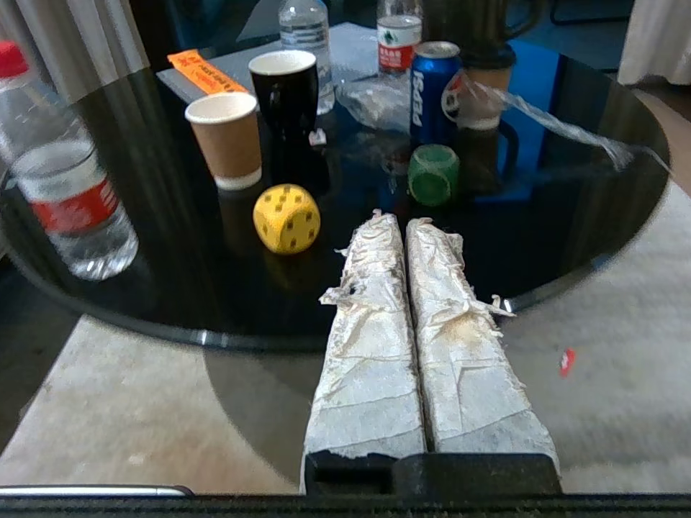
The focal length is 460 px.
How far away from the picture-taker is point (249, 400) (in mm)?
847

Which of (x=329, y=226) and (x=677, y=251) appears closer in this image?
(x=329, y=226)

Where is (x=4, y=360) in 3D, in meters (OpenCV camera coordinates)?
(-0.698, 0.209, 0.963)

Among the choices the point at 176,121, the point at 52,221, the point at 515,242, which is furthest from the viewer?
the point at 176,121

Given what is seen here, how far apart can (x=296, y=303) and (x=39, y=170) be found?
0.24 metres

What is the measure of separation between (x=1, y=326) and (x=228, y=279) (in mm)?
883

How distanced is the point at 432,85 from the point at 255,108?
0.718 feet

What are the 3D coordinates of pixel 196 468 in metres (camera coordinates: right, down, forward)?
(-0.242, 0.341, 0.756)

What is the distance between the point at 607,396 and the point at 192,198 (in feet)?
2.46

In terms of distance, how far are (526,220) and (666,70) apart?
1.65 meters

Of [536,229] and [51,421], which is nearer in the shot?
[536,229]

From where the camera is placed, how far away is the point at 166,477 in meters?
0.75

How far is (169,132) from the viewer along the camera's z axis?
713 millimetres

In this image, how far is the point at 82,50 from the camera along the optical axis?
155.1 cm

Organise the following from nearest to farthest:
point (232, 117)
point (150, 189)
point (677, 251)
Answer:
point (232, 117) < point (150, 189) < point (677, 251)

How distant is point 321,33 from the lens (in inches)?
25.63

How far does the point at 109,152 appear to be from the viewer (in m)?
0.67

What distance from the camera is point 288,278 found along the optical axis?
1.446ft

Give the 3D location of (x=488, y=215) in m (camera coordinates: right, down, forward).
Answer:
(0.154, -0.047, 0.497)

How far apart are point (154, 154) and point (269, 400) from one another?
1.518 feet

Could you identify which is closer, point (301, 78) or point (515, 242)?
point (515, 242)

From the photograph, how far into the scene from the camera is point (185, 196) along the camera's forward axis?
571 millimetres

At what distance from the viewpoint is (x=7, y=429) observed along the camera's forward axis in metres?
0.84
